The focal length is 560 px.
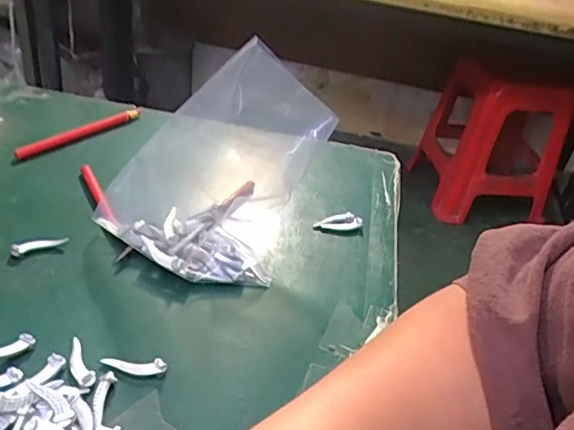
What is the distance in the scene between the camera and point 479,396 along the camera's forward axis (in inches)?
10.96

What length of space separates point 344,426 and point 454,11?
1.159m

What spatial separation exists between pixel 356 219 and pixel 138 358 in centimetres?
22.4

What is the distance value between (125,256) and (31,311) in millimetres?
76

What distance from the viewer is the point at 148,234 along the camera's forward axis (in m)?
0.416

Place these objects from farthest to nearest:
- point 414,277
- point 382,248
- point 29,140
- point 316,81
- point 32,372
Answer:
point 316,81 > point 414,277 > point 29,140 > point 382,248 > point 32,372

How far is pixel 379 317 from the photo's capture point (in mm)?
402

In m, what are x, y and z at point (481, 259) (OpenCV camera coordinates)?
(0.111, 0.025, 0.317)

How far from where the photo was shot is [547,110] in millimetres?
1815

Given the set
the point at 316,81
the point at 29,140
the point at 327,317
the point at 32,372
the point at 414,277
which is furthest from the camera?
the point at 316,81

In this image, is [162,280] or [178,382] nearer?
[178,382]

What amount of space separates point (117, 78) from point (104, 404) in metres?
1.835

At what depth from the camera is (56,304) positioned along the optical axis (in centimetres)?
36.8

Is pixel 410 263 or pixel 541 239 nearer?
pixel 541 239

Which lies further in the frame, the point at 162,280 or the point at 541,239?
the point at 162,280

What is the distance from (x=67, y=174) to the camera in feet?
1.606

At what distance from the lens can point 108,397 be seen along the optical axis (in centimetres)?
31.6

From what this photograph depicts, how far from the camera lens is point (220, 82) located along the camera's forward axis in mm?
360

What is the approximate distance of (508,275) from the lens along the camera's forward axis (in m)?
0.305

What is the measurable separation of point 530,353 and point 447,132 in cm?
234.6

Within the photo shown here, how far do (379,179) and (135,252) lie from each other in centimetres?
25.4

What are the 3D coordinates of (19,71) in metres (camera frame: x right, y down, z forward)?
(-0.814, -0.437, 1.686)

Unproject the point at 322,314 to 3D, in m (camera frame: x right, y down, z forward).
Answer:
(0.025, 0.071, 0.396)
